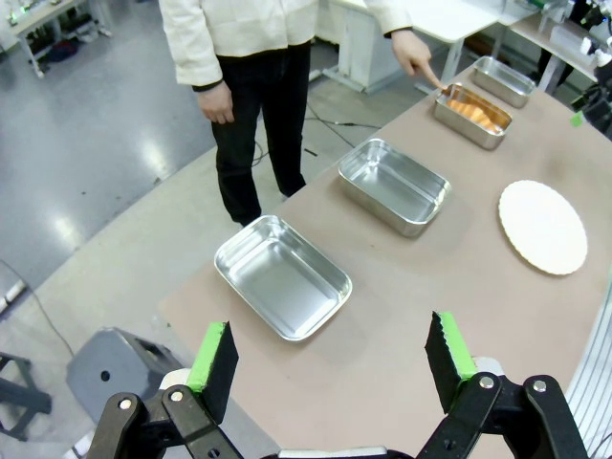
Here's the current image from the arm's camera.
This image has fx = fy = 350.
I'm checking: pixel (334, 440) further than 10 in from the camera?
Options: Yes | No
Yes
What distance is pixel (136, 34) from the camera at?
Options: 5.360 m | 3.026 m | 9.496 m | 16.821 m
3.026 m
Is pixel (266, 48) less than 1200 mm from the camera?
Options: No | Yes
Yes
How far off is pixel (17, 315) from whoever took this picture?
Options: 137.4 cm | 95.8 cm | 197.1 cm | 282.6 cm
137.4 cm
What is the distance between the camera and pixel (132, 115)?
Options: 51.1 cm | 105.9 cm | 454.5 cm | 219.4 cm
219.4 cm
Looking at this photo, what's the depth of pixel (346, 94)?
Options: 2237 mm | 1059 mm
2237 mm
